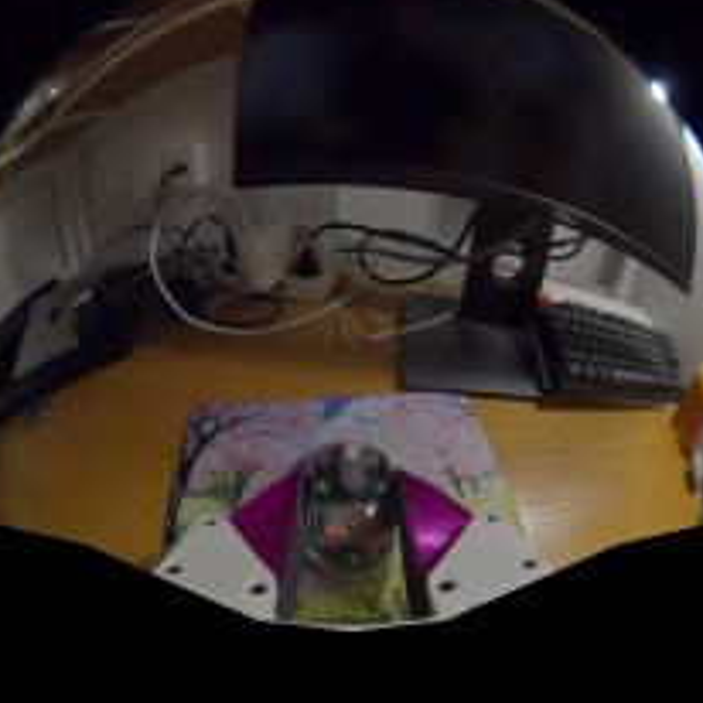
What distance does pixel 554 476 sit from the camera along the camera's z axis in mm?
202

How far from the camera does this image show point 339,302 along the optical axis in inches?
16.15

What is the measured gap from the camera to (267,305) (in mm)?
411

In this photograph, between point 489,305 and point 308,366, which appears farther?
point 489,305

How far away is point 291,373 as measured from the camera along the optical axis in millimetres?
301

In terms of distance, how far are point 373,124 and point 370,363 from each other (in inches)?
9.10

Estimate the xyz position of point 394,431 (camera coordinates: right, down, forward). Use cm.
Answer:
(3.6, 6.8, 24.5)

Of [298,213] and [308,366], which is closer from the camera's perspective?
[308,366]

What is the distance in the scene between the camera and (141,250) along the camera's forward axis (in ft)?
1.707

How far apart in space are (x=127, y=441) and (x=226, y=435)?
110 millimetres

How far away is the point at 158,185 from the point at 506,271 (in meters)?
0.628

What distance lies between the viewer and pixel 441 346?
0.327 meters

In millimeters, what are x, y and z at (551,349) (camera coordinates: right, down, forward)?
(223, -4, 279)

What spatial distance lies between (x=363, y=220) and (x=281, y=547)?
0.454m

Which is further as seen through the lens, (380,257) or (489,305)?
(380,257)

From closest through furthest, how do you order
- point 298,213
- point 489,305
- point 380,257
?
point 489,305 < point 298,213 < point 380,257

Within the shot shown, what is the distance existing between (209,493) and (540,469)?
0.275 meters

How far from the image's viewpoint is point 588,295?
1.281ft

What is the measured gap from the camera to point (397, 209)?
1.409 feet

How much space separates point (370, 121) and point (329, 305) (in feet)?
0.870

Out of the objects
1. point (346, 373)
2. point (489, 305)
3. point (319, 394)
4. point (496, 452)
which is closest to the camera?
point (496, 452)

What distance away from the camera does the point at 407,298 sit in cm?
41.2

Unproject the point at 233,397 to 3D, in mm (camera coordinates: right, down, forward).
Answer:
(-114, 44, 271)
